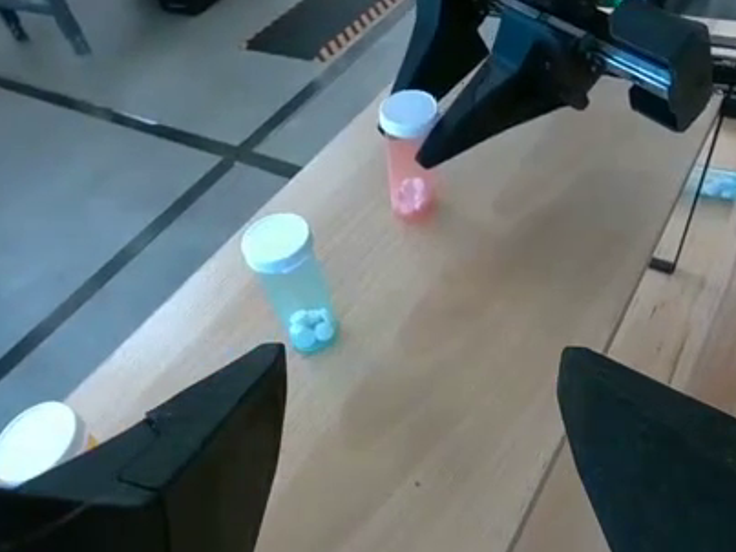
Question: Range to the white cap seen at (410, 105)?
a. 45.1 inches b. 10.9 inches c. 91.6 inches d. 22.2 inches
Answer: b. 10.9 inches

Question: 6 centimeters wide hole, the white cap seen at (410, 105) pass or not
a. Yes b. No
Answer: a. Yes

